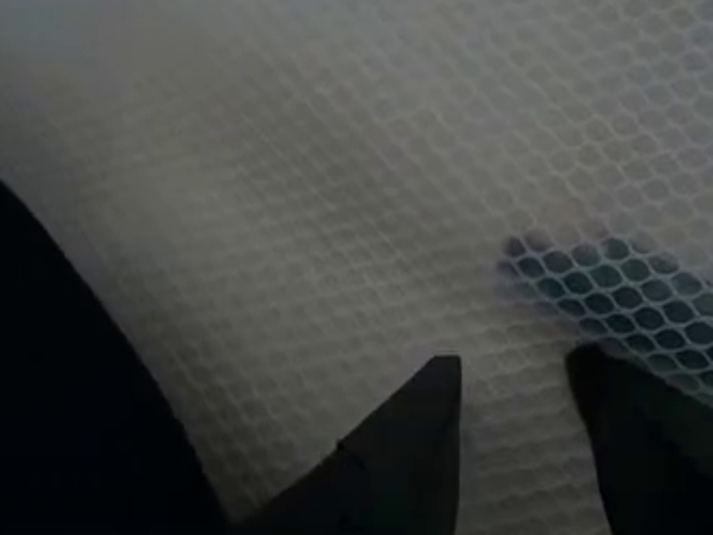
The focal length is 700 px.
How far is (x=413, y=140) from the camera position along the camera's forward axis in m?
0.117

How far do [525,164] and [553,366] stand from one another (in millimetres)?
33

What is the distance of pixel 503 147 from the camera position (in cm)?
11.3

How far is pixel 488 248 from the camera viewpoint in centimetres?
10.8

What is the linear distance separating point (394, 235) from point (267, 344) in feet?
0.092

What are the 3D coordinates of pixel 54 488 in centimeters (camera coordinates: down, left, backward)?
(3.5, 4.7, -11.6)

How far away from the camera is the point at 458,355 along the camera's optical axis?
4.32 inches

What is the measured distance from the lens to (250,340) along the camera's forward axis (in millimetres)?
120

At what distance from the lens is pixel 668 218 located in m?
0.101

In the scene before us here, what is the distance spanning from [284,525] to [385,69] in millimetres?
82

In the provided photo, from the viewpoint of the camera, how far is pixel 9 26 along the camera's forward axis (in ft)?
0.462

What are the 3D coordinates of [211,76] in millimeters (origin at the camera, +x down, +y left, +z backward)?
(-34, 25, -127)

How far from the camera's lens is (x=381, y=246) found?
116 mm

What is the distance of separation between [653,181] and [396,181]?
4.2 centimetres

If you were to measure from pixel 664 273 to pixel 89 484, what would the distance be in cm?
9.5

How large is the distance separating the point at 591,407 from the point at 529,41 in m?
0.061

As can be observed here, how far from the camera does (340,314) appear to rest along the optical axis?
0.116 meters

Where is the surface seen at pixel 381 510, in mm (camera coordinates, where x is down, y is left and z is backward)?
(21, -2, -61)
